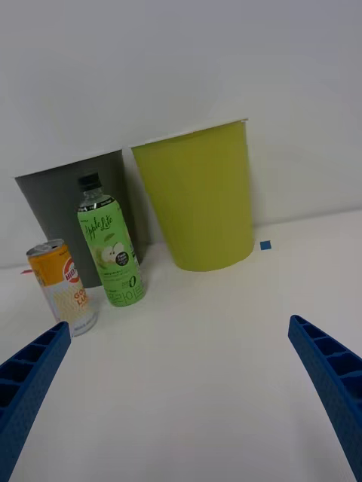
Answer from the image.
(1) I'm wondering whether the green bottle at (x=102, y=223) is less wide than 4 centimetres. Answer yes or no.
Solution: no
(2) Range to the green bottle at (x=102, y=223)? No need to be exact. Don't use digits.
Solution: forty-two centimetres
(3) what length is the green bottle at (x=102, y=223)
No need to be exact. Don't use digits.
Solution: twenty centimetres
